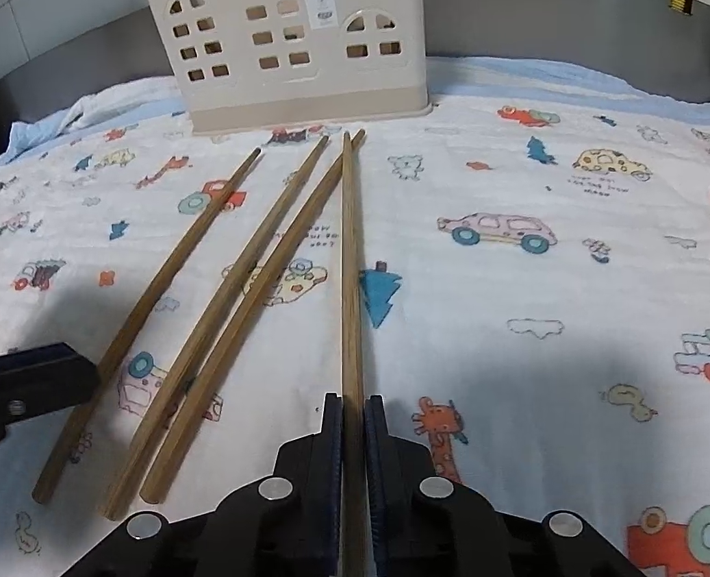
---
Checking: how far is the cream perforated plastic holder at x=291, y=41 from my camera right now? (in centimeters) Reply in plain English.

From where the picture was taken, the cream perforated plastic holder at x=291, y=41 is about 24.6 cm away.

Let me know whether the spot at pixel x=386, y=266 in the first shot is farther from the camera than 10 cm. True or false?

true

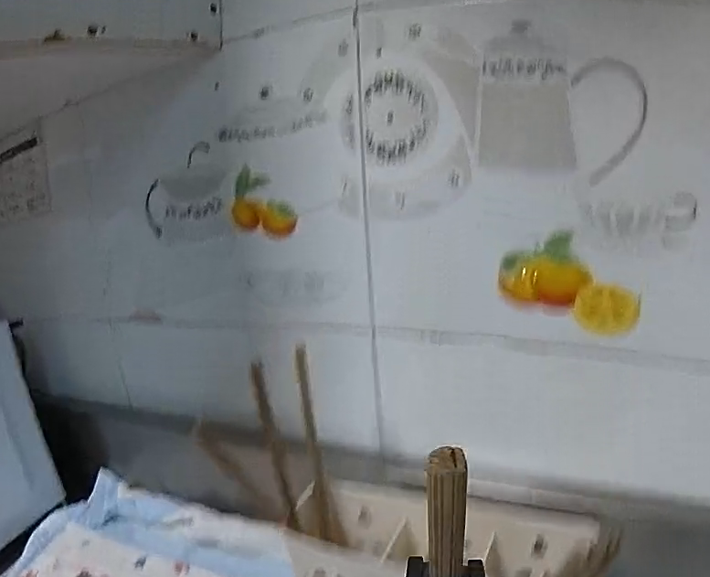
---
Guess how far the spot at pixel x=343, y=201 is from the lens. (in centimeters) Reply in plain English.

The camera is separated from the spot at pixel x=343, y=201 by 42.7 cm.

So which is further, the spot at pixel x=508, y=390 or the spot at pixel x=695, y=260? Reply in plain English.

Of the pair the spot at pixel x=508, y=390 and the spot at pixel x=695, y=260, the one farther out is the spot at pixel x=508, y=390.

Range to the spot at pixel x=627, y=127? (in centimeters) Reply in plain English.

The spot at pixel x=627, y=127 is at a depth of 32.0 cm.

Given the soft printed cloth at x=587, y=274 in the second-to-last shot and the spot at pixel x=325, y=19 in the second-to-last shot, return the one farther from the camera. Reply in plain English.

Between the soft printed cloth at x=587, y=274 in the second-to-last shot and the spot at pixel x=325, y=19 in the second-to-last shot, the object deeper in the scene is the spot at pixel x=325, y=19 in the second-to-last shot.

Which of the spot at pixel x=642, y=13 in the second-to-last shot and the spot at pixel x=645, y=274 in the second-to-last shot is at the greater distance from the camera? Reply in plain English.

Between the spot at pixel x=642, y=13 in the second-to-last shot and the spot at pixel x=645, y=274 in the second-to-last shot, the object deeper in the scene is the spot at pixel x=642, y=13 in the second-to-last shot.

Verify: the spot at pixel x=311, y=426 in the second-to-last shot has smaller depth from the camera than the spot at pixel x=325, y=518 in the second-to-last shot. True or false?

false

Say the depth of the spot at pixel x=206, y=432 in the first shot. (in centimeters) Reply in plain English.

The spot at pixel x=206, y=432 in the first shot appears at a camera distance of 13.6 cm.

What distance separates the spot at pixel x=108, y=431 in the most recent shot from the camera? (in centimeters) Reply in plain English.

From the lens, the spot at pixel x=108, y=431 in the most recent shot is about 61.3 cm away.

